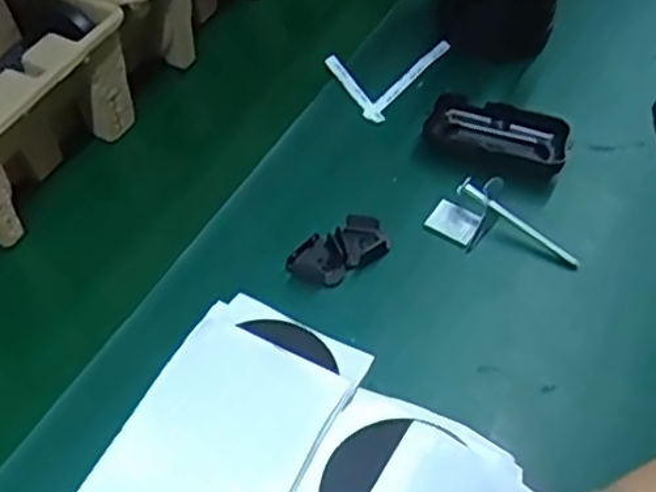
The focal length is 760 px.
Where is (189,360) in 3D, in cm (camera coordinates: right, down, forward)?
(-8.6, 7.1, 46.9)

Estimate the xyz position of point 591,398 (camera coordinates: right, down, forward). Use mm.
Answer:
(167, 97, 478)

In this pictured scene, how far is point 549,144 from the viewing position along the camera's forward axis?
604mm

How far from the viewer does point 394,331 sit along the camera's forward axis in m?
0.518

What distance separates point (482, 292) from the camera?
533 mm

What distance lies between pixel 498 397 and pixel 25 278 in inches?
14.90

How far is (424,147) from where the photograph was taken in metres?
0.594

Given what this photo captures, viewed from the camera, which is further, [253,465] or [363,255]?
[363,255]

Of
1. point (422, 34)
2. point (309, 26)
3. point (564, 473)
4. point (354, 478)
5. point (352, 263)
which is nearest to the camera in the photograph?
point (354, 478)

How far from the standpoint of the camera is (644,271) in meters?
0.533

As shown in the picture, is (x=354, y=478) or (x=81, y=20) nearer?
(x=354, y=478)

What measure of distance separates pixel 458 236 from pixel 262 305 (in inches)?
6.12

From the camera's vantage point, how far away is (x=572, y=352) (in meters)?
0.491

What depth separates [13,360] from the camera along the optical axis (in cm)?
60.2

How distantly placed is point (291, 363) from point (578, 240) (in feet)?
0.750

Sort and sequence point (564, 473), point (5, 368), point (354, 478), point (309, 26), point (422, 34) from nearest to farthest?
1. point (354, 478)
2. point (564, 473)
3. point (5, 368)
4. point (422, 34)
5. point (309, 26)

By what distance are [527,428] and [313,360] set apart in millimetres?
146

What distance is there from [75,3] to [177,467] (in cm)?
36.7

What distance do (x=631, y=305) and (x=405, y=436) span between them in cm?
19.2

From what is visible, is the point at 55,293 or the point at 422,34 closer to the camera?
the point at 55,293

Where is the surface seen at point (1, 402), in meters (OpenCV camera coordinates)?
(-0.255, 0.123, 0.595)

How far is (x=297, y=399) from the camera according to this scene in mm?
455

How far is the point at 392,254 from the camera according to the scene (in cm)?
54.7
